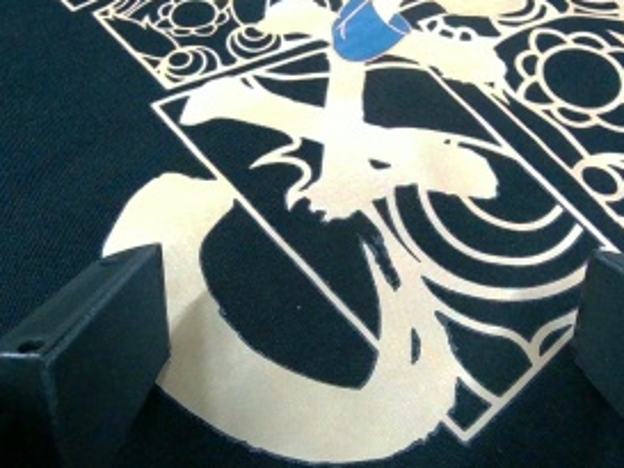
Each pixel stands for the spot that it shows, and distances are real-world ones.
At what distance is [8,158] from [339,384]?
0.098 metres

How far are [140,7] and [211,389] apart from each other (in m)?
0.117

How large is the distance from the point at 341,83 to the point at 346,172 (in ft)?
0.097

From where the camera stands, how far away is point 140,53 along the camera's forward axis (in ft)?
0.460

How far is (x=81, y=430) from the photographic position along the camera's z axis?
0.062 metres

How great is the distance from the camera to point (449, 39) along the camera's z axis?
0.141 metres

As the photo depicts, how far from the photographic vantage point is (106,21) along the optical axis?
147mm

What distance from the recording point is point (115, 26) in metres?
0.146

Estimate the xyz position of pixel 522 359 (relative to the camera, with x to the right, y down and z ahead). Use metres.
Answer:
(0.042, 0.025, 0.097)

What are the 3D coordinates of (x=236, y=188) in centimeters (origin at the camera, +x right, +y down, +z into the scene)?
(-1.8, -1.1, 11.8)

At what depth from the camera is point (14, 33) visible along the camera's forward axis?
0.479ft

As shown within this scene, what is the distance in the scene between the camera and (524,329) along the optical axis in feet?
0.328

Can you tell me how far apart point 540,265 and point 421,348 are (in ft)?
0.108

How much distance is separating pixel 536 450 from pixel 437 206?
0.054m

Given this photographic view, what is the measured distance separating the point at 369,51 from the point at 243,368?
9.3 centimetres

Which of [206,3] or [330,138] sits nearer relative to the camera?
[330,138]

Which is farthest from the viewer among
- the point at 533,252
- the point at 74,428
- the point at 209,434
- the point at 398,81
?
the point at 398,81

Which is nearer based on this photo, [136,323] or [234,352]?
[136,323]

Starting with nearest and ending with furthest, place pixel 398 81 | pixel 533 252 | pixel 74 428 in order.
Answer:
pixel 74 428 → pixel 533 252 → pixel 398 81

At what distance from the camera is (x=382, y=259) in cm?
10.8

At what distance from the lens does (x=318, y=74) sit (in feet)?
0.443

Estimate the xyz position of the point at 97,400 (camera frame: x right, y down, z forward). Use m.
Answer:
(-0.028, 0.022, 0.065)

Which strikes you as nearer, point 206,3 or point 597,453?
point 597,453
